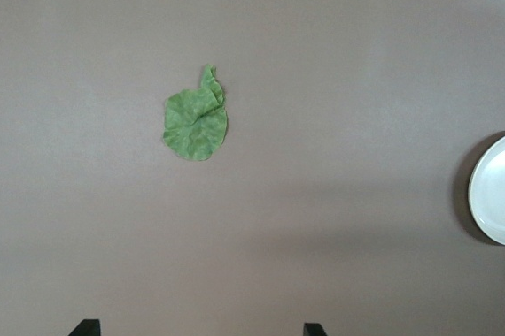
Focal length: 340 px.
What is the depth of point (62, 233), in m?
0.593
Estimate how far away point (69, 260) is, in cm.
60.1
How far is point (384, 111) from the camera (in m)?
0.562
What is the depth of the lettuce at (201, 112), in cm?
55.7
